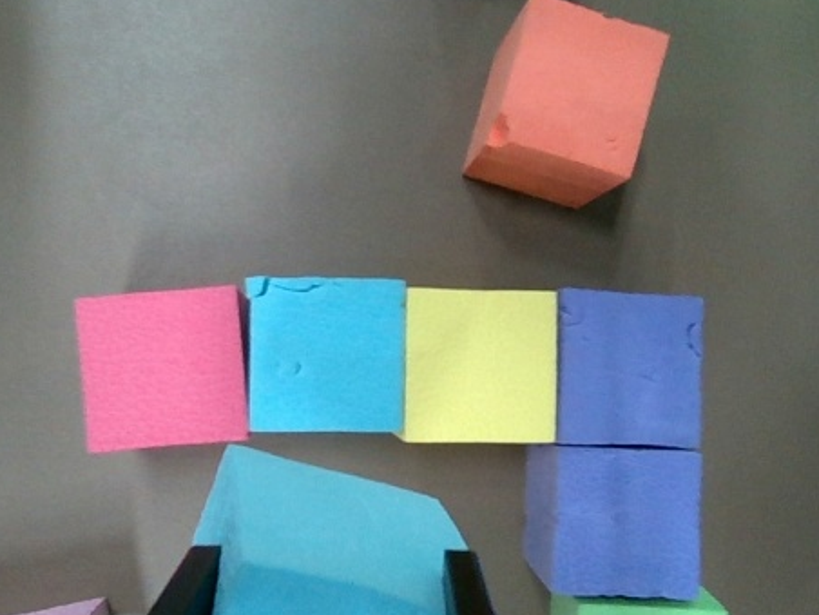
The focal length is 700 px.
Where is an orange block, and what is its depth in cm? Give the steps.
Location: (573, 80)
Edge pixels: (538, 197), (594, 11)
Size in pixels = √((594 − 538)² + (197 − 11)²) = 194 px
True size ≈ 8.1 cm
Depth = focal length × true size ÷ size in pixels = 700 × 8.1 ÷ 194 = 29.2 cm
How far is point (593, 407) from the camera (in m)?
0.276
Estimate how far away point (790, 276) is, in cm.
34.9
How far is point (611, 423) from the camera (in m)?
0.277
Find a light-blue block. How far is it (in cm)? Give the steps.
Location: (327, 336)
Edge pixels: (249, 353), (403, 355)
Size in pixels = √((403 − 249)² + (355 − 353)²) = 154 px
True size ≈ 5.8 cm
Depth = focal length × true size ÷ size in pixels = 700 × 5.8 ÷ 154 = 26.4 cm
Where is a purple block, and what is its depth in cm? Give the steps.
Location: (613, 512)
Edge pixels: (610, 595), (616, 448)
Size in pixels = √((616 − 610)² + (595 − 448)²) = 147 px
True size ≈ 5.8 cm
Depth = focal length × true size ÷ size in pixels = 700 × 5.8 ÷ 147 = 27.6 cm
